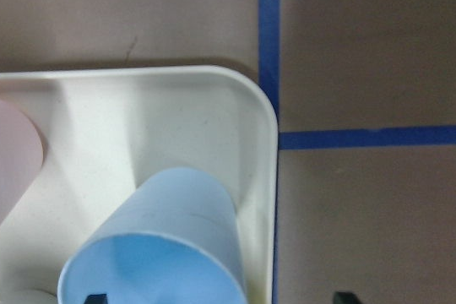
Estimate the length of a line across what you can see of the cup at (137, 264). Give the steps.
Actual size ≈ 6.8 cm
Edges: (65, 264), (241, 264)
Size in pixels = 241 - 65 = 176 px
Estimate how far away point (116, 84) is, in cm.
20.3
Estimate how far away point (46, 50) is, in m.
0.204
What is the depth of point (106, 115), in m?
0.211
